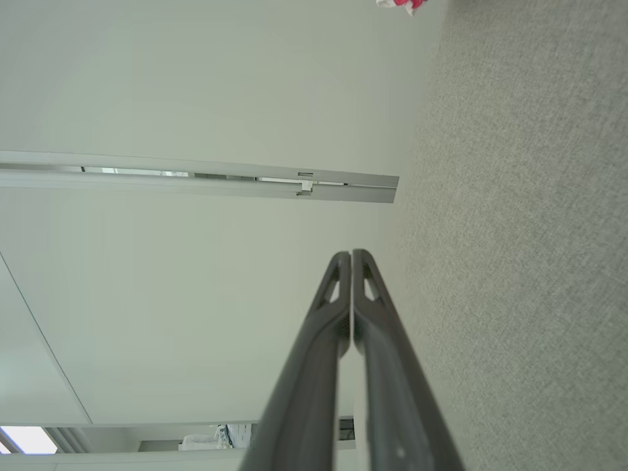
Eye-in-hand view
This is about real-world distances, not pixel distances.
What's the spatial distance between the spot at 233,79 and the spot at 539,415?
About 708 mm.
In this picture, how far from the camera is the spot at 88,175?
It's about 773 mm away.
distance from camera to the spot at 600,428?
Maybe 127 mm.
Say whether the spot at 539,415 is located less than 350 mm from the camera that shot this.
Yes
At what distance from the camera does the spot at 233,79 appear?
About 663 mm.
